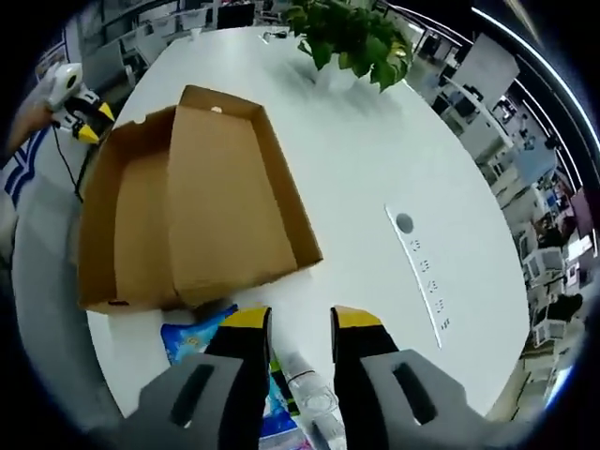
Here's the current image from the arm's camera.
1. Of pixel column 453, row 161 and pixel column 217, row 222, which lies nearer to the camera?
Should be pixel column 217, row 222.
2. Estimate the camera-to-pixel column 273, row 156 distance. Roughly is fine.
29cm or so.
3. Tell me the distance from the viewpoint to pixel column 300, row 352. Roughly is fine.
The depth is 21cm.
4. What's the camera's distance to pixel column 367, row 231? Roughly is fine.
I'd say 30cm.
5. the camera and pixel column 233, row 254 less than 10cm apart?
No
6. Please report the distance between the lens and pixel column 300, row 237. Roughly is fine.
Around 24cm.
